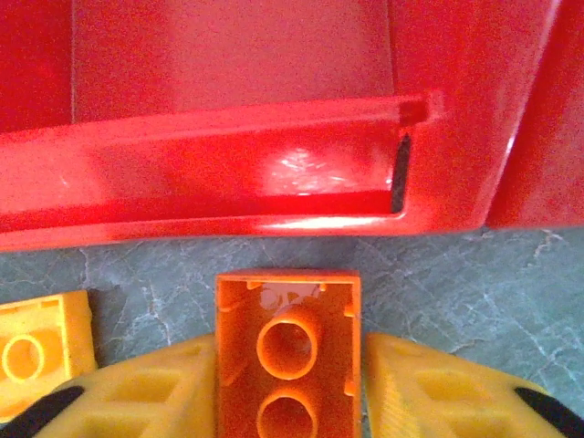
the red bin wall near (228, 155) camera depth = 60 millimetres.
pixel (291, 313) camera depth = 78 millimetres.
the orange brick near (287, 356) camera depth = 83 millimetres.
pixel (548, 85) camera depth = 42 millimetres.
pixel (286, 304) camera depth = 87 millimetres.
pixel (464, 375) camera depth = 69 millimetres.
